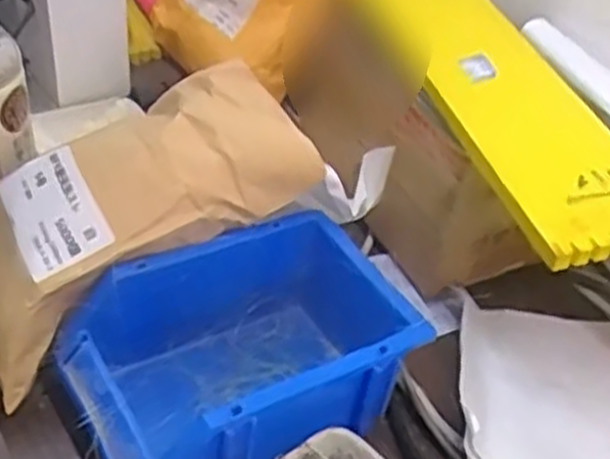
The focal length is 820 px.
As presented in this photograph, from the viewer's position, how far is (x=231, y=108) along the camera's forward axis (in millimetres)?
491

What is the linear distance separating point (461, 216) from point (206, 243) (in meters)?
0.161

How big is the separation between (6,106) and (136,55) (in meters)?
0.251

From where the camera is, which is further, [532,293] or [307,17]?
[307,17]

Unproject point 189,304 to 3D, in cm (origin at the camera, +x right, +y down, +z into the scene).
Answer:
(-7.0, 4.5, 49.0)

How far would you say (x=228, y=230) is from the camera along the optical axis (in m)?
0.489

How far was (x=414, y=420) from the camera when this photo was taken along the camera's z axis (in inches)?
19.23

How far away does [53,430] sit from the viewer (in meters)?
0.467

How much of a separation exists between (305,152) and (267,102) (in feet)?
0.127

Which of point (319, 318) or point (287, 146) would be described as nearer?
point (287, 146)

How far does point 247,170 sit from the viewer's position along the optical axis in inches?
18.84

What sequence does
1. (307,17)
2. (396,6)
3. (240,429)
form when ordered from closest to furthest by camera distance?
(240,429) → (396,6) → (307,17)

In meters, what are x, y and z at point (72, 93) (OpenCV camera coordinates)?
(-0.204, -0.119, 0.707)

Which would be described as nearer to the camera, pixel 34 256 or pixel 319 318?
pixel 34 256

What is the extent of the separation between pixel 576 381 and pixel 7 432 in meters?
0.348

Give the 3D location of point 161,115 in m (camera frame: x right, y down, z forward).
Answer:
(-0.089, -0.071, 0.507)

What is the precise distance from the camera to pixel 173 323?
0.491m

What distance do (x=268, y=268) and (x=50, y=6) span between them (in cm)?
30.4

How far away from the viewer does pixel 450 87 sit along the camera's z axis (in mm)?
508

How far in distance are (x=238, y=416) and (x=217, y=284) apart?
12.1cm

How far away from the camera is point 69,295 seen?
18.05 inches

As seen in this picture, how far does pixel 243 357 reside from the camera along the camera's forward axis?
0.511 m

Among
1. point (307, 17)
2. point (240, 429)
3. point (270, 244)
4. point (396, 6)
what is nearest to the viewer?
point (240, 429)
